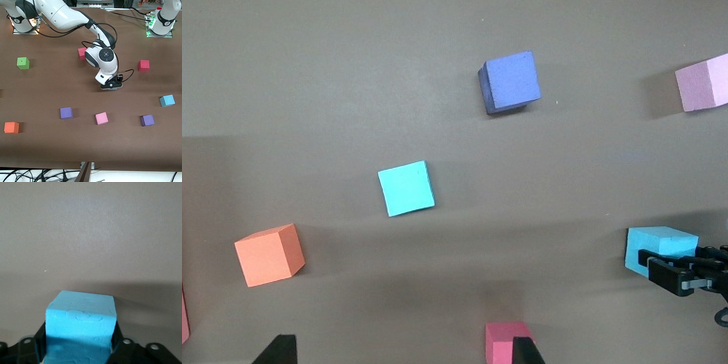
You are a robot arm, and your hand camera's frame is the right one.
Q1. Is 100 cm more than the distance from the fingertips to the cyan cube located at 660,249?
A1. Yep

